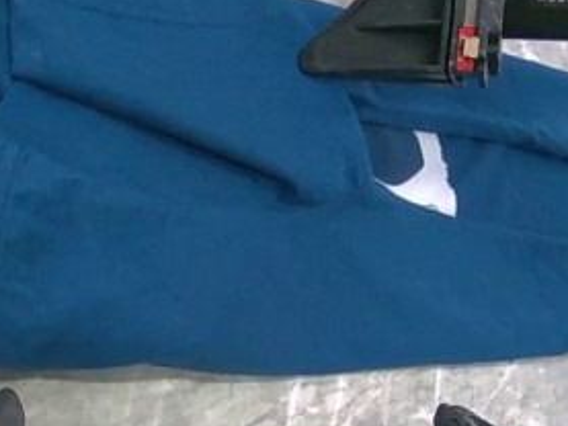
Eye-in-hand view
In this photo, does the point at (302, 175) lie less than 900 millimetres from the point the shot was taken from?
yes

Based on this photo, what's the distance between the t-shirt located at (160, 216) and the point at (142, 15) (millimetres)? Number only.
106

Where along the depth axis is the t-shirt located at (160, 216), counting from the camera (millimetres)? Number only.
371

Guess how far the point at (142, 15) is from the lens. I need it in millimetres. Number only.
410

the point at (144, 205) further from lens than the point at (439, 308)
no

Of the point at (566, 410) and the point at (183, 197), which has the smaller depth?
point at (183, 197)

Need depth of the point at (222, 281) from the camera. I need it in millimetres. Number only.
379

